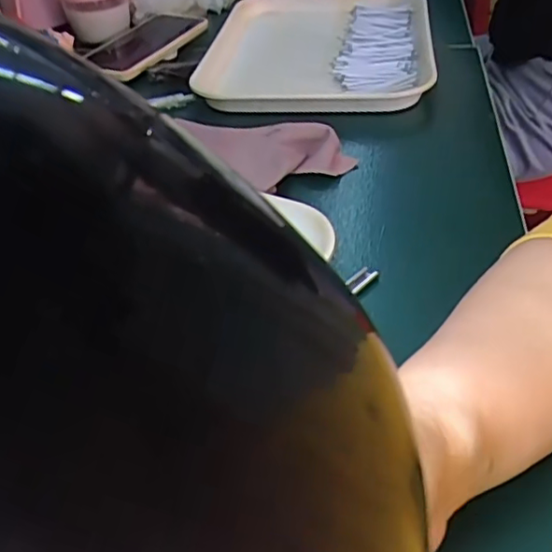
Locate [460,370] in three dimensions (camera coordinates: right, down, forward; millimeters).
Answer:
(64, 33, 209)

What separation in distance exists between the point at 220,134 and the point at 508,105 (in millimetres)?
616

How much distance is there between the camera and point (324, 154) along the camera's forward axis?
46.6 cm

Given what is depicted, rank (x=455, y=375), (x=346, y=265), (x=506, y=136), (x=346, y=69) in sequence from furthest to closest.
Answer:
1. (x=506, y=136)
2. (x=346, y=69)
3. (x=346, y=265)
4. (x=455, y=375)

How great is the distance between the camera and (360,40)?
63.4 cm

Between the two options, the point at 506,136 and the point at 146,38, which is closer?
the point at 146,38

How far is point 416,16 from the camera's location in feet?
2.199

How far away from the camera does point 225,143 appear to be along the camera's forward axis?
482 millimetres

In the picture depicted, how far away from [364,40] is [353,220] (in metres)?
0.301

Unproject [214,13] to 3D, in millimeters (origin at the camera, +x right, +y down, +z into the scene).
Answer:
(-78, -332, 768)

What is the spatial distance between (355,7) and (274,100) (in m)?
0.259

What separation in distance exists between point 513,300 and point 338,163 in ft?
0.800

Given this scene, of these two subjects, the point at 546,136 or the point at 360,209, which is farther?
the point at 546,136

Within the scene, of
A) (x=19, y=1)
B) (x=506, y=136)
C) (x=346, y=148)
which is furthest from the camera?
(x=506, y=136)

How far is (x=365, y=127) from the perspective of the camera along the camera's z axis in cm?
54.1

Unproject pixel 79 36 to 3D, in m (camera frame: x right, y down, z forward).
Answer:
(-0.240, -0.293, 0.748)

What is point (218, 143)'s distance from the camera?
493 millimetres

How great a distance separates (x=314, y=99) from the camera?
52.4 centimetres

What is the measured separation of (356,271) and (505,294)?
0.428 feet

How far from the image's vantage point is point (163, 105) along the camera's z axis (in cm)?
57.5

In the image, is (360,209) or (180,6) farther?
(180,6)

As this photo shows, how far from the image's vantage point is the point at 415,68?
22.57 inches

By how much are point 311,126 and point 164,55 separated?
0.290m
